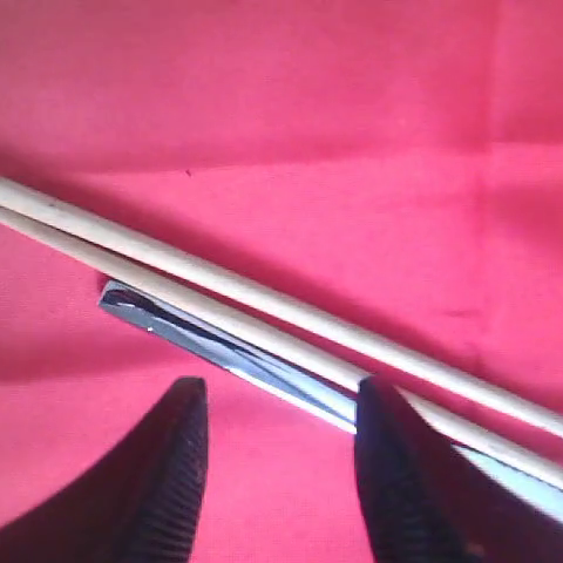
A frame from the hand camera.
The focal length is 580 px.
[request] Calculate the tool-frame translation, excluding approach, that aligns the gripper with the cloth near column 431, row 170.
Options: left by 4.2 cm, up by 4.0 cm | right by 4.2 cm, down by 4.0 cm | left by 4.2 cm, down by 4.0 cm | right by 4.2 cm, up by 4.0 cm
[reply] right by 4.2 cm, up by 4.0 cm
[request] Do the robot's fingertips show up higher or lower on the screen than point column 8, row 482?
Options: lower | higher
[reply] higher
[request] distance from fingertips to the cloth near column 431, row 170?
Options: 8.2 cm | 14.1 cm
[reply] 8.2 cm
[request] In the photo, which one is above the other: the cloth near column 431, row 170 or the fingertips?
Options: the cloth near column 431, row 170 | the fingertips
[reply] the cloth near column 431, row 170
